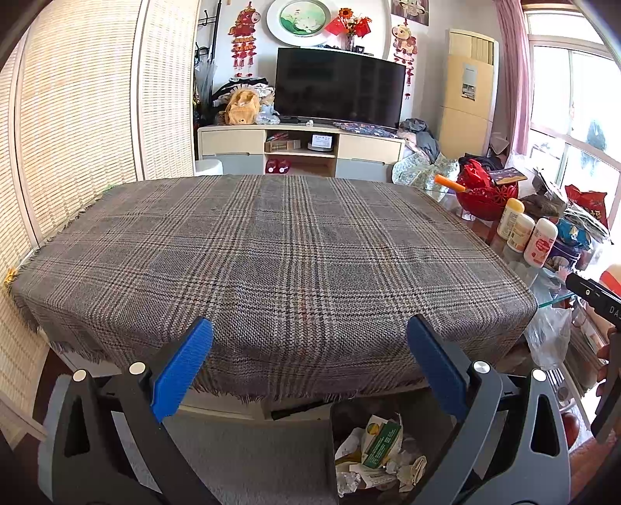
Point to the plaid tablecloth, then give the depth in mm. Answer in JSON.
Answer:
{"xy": [272, 253], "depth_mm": 328}

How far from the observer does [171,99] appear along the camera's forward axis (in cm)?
76.9

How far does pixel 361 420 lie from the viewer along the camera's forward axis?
1.147 feet

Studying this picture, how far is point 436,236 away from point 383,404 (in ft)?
1.080

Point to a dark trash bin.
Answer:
(342, 420)

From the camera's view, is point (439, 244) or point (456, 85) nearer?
point (439, 244)

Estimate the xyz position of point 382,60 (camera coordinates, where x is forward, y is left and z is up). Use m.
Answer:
(1.470, -0.591, 1.588)

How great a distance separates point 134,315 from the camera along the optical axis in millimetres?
205

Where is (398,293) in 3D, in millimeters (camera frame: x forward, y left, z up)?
(277, -106, -52)

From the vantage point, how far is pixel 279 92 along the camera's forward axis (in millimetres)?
1609

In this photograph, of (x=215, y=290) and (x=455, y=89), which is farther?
(x=455, y=89)

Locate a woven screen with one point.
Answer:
(78, 117)

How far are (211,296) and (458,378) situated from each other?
0.812ft

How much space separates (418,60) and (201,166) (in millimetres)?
2100

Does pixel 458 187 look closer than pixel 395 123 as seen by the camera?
Yes

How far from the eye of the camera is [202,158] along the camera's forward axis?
1.494 m

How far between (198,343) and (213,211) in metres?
0.382

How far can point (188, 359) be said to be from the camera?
81 mm

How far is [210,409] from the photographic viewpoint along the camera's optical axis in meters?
0.402

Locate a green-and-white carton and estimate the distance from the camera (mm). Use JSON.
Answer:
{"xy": [379, 441], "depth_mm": 294}

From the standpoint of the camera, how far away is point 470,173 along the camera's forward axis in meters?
0.541
